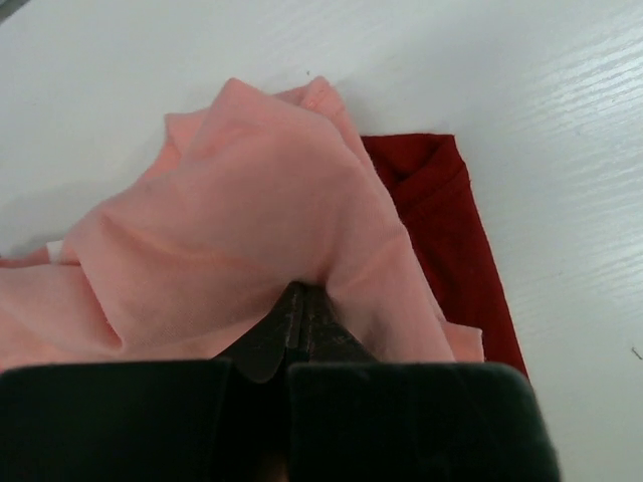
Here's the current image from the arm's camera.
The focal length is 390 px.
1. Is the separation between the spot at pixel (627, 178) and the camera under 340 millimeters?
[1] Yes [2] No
1
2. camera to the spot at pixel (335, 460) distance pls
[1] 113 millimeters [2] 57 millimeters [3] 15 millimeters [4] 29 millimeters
4
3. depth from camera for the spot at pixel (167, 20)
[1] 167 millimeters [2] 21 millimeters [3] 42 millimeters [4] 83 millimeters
1
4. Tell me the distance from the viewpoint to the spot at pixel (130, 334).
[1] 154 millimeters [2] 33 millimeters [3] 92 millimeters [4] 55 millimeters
1
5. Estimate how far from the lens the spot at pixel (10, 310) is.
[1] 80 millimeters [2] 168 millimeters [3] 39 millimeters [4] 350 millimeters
2
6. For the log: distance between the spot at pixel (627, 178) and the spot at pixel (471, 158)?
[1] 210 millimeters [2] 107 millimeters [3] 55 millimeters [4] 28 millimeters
3
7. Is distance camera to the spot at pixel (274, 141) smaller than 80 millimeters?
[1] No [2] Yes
1
